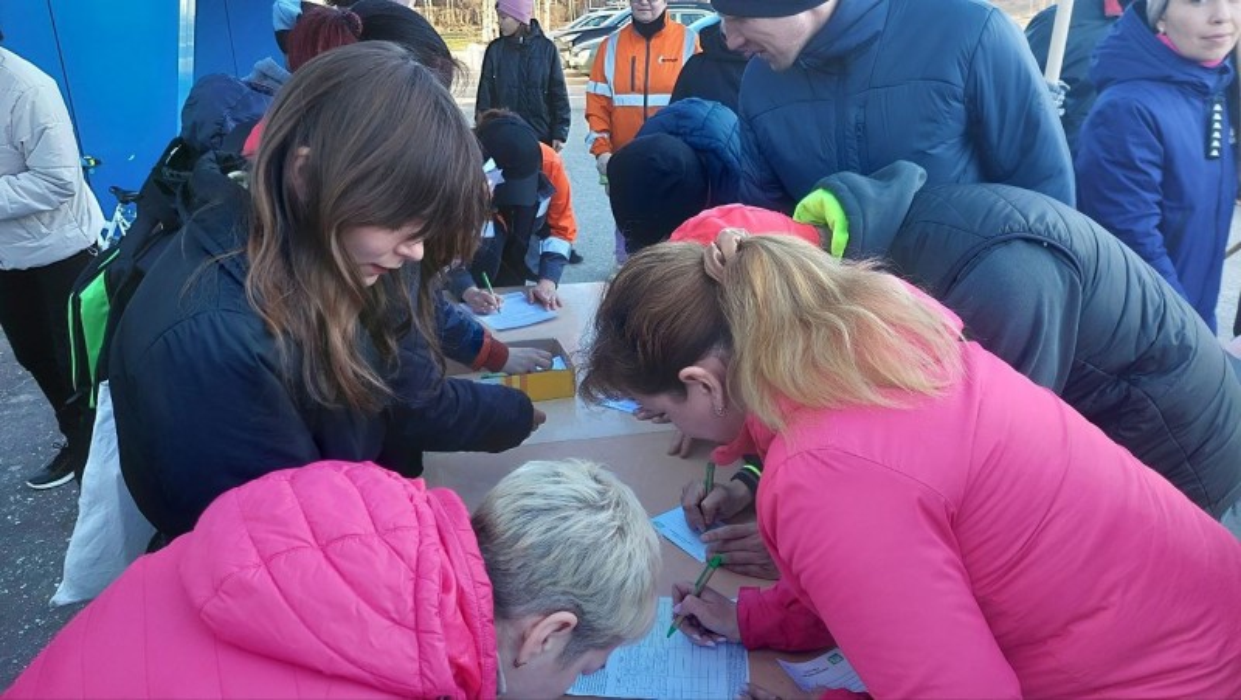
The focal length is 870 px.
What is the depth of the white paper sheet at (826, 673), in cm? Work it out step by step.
Edges: (778, 660), (865, 691)
True span ≈ 13.4 cm
Apparent span = √((865 − 778)² + (691 − 660)²) = 92 px
Distance = focal length × true span ÷ apparent span = 870 × 13.4 ÷ 92 = 126.7 cm
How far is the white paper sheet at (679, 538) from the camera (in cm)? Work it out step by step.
Edges: (666, 511), (700, 563)
True span ≈ 11.2 cm
Apparent span = √((700 − 666)² + (563 − 511)²) = 62 px
Distance = focal length × true span ÷ apparent span = 870 × 11.2 ÷ 62 = 157.2 cm
